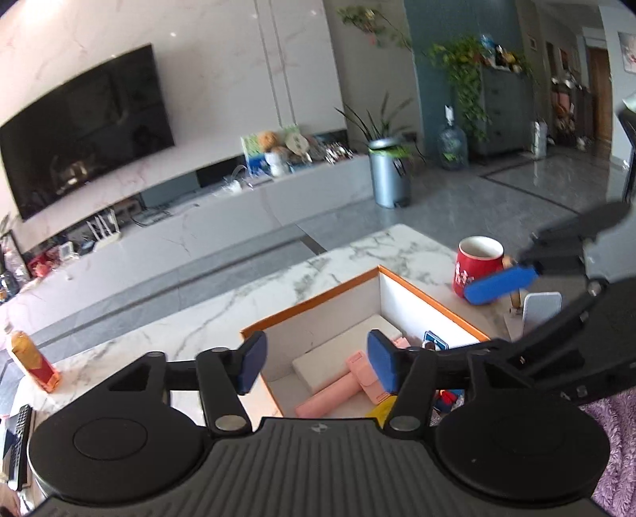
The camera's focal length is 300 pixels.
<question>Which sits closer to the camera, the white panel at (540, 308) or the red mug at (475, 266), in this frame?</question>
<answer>the white panel</answer>
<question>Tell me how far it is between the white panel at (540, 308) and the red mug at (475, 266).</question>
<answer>13 centimeters</answer>
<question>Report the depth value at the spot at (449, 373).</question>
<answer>8 centimeters</answer>
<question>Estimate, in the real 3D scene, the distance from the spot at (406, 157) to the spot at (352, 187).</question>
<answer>42 centimeters</answer>
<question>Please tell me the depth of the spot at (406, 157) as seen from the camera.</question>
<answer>169 centimeters</answer>
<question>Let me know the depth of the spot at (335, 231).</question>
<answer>168 centimeters</answer>
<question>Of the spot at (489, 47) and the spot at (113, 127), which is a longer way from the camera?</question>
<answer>the spot at (489, 47)</answer>
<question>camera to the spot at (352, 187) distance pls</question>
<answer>194 centimeters</answer>
